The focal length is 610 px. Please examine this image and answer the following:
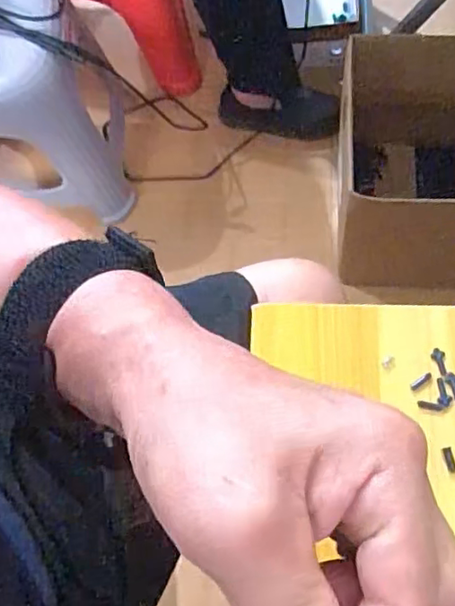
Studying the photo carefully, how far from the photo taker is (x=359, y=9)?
1261 millimetres

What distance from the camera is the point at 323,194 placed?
3.406 feet

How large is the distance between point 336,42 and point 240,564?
112.8 cm

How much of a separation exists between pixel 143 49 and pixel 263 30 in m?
0.230

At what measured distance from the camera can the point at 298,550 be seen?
156mm

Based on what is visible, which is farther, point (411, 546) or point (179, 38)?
point (179, 38)

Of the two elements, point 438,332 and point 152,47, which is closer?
point 438,332

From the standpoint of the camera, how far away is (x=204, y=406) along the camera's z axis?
0.169m

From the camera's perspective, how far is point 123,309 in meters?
0.203

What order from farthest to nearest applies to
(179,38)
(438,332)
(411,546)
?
(179,38), (438,332), (411,546)

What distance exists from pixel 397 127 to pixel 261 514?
3.272 ft

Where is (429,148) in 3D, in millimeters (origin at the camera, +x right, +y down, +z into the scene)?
(367, -280, 1053)

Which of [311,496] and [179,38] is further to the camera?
[179,38]

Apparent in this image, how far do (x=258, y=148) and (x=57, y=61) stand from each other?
39.0cm

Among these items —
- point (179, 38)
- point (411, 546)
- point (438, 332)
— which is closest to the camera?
point (411, 546)

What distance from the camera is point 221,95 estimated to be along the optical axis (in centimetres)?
120.1

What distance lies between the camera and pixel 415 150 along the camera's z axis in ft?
3.494

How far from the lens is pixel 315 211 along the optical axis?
3.411 ft

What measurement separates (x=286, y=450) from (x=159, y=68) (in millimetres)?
1131

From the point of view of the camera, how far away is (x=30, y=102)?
89.4cm

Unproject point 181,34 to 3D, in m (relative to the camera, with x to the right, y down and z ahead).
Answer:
(-0.075, -0.479, 1.102)

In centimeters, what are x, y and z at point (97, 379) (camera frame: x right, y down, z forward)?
(-4.0, 2.4, 20.0)

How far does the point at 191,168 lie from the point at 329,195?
0.268m
